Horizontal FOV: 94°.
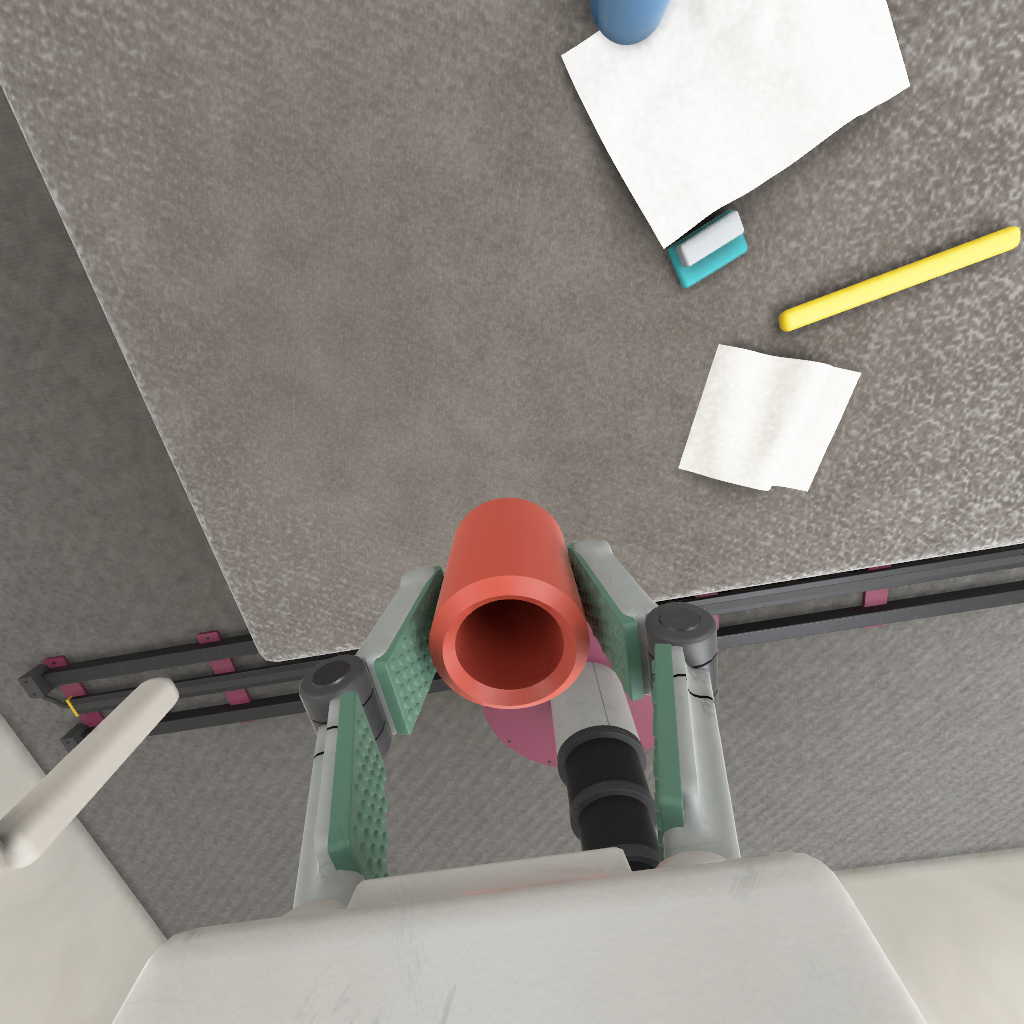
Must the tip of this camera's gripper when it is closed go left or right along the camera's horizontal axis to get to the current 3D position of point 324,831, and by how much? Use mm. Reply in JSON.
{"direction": "left", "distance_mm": 30}

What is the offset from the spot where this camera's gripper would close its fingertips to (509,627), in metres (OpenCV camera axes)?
(0.000, 0.011, 0.007)

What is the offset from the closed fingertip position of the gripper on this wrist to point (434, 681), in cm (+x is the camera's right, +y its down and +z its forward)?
(-21.4, 44.0, 114.7)

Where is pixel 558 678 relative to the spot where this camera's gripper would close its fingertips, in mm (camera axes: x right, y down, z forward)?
(14, 18, -24)

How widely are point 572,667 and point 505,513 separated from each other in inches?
2.24

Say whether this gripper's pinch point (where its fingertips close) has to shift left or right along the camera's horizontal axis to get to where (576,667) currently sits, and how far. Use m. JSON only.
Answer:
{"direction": "right", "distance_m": 0.018}

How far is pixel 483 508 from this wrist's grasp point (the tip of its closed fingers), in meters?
0.036

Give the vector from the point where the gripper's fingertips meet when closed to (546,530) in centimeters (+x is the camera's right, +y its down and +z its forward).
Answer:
(1.2, -2.3, 0.3)

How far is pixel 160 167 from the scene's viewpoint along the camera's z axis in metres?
0.285

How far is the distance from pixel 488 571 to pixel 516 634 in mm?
43

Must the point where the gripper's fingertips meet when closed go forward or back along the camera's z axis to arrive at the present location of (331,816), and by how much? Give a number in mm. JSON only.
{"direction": "back", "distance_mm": 76}

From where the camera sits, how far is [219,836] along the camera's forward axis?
1.574m

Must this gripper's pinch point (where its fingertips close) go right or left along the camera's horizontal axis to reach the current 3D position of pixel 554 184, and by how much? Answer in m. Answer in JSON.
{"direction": "right", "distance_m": 0.027}

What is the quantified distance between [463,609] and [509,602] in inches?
2.29

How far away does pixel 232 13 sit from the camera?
260mm

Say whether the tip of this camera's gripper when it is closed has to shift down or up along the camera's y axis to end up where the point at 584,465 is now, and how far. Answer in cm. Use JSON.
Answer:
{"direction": "up", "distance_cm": 6.4}

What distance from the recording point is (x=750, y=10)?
255mm

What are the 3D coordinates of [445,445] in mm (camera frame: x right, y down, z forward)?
(-49, -49, 349)

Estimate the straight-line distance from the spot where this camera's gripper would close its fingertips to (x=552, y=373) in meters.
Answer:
0.218

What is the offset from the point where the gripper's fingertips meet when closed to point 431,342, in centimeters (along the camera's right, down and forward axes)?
(-5.5, -14.5, 16.7)
